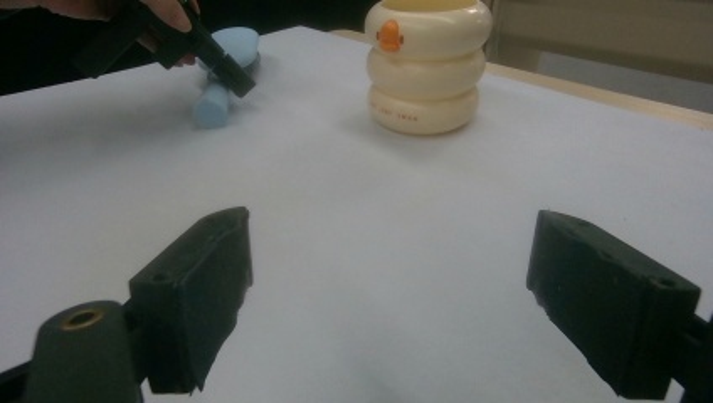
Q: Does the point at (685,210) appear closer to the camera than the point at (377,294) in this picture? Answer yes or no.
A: no
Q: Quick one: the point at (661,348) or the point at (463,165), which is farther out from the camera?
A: That's the point at (463,165).
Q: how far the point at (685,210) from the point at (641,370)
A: Looks like 9.3 inches.
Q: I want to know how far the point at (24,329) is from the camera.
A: It's 7.4 inches away.
